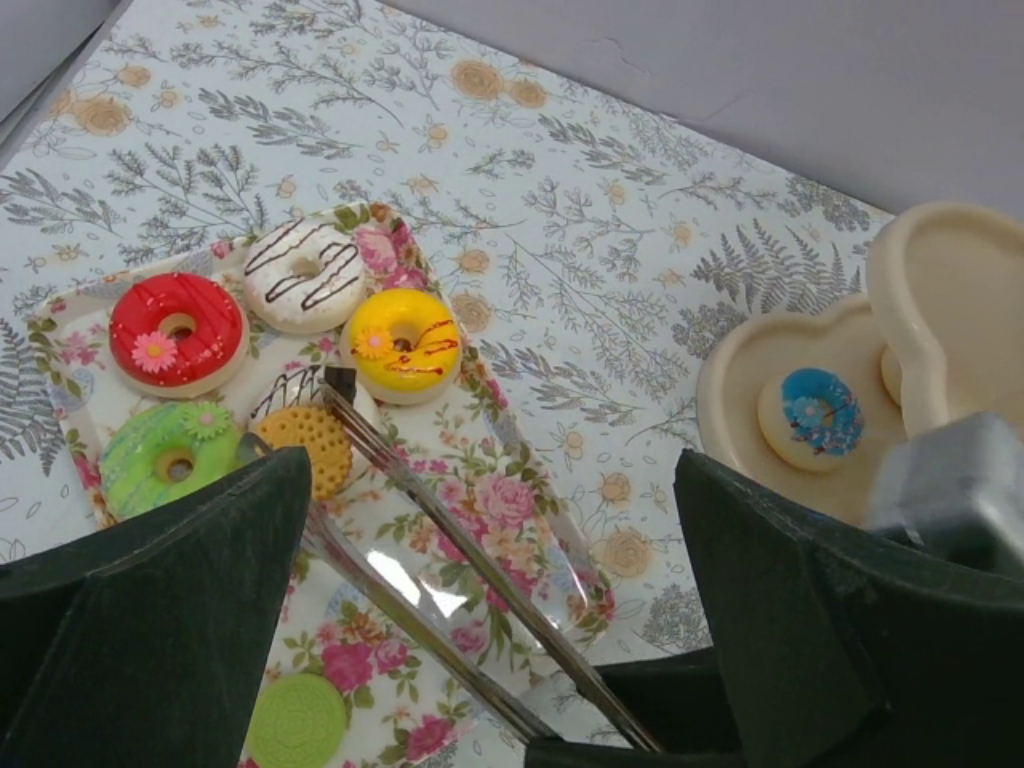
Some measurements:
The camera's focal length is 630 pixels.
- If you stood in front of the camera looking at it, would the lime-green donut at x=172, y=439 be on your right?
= yes
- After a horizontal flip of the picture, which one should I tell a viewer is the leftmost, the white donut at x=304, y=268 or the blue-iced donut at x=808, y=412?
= the blue-iced donut
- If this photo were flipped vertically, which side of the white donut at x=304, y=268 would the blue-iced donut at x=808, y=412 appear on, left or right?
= right
